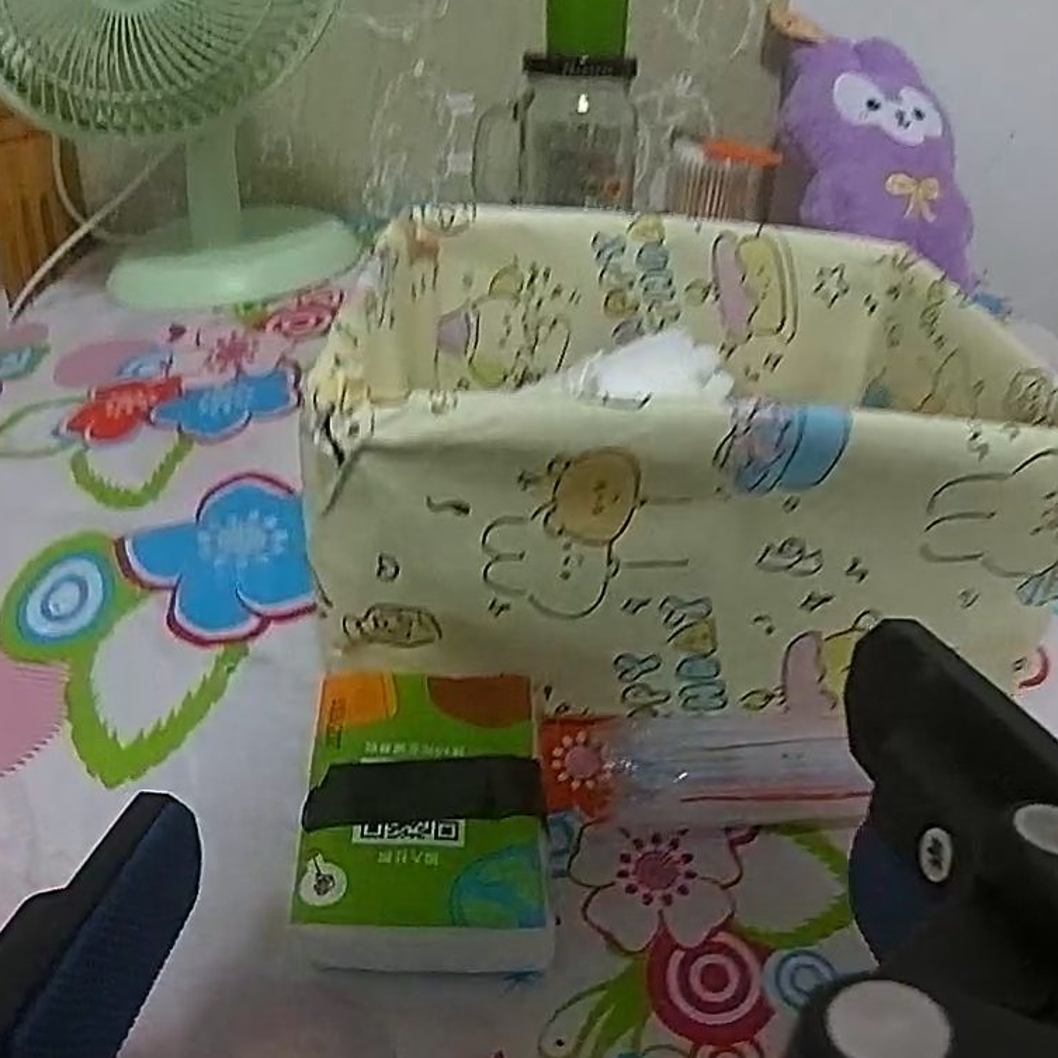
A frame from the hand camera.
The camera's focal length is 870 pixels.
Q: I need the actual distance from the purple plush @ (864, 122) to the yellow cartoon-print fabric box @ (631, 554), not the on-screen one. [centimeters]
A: 49.7 centimetres
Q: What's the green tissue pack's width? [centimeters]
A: 5.2 centimetres
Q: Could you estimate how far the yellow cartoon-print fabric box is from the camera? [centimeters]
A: 19.0 centimetres
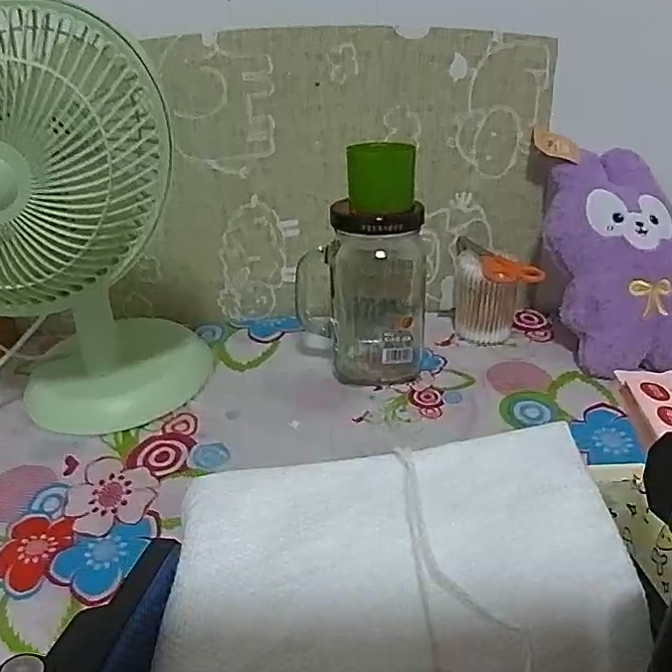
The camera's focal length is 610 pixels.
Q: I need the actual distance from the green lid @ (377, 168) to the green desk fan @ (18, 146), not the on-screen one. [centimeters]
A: 24.6 centimetres
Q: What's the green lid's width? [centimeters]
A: 4.8 centimetres
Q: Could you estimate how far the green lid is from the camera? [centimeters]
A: 42.1 centimetres
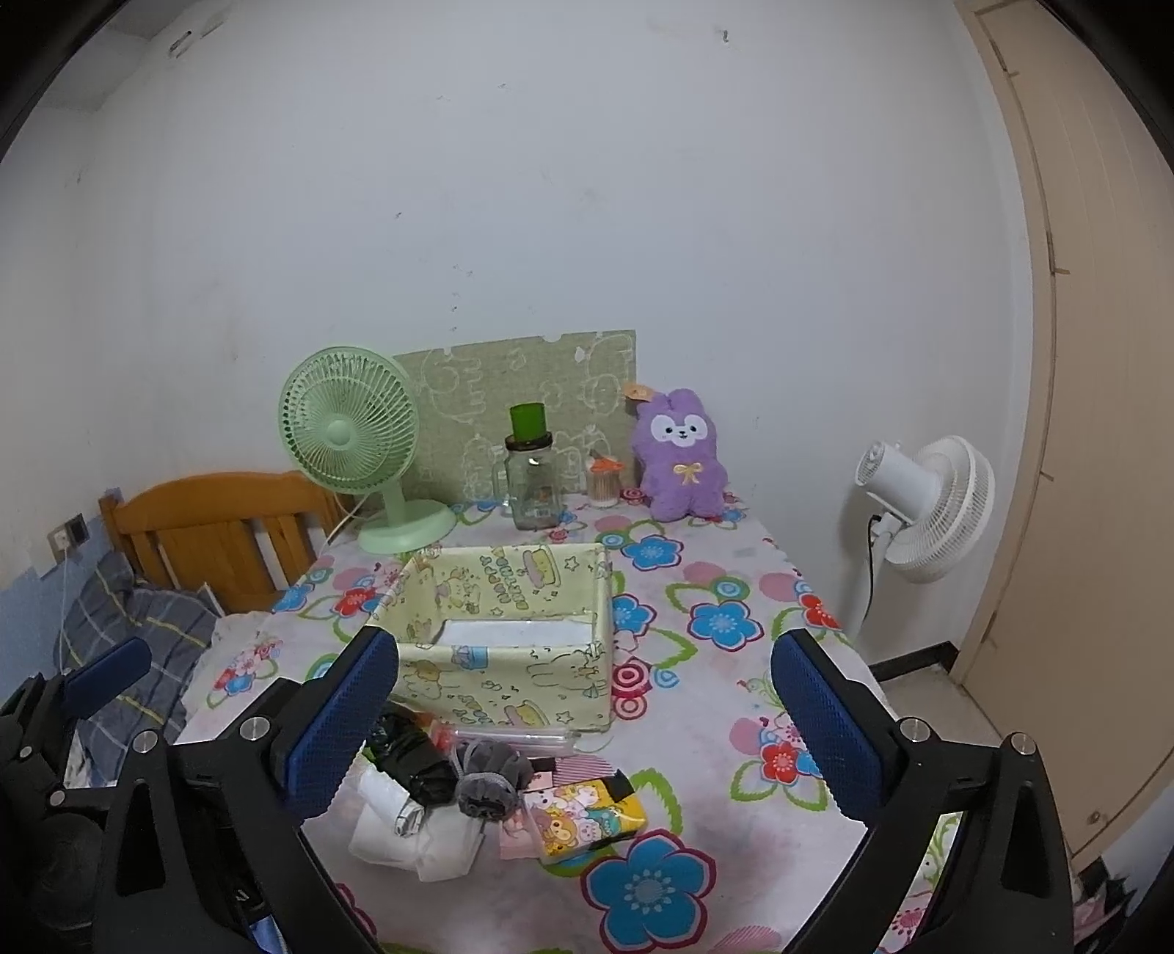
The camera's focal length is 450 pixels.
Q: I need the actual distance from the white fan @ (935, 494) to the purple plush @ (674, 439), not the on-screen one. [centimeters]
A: 49.5 centimetres
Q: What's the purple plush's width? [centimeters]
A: 11.8 centimetres
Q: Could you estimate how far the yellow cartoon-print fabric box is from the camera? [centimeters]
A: 31.7 centimetres
